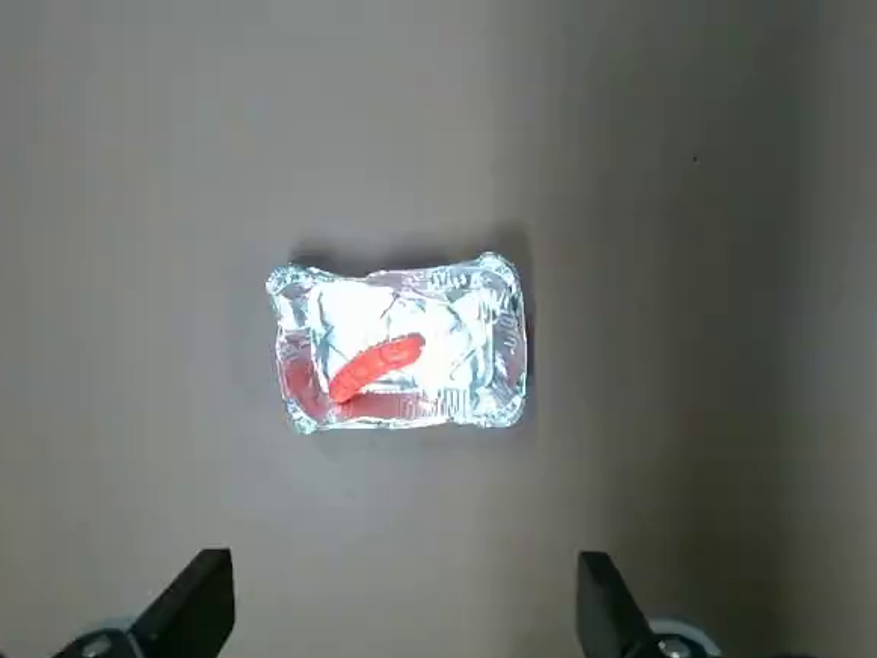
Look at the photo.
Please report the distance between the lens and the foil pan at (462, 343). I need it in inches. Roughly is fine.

About 22 inches

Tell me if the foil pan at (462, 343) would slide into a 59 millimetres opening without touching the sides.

No

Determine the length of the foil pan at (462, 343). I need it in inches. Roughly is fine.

About 9 inches

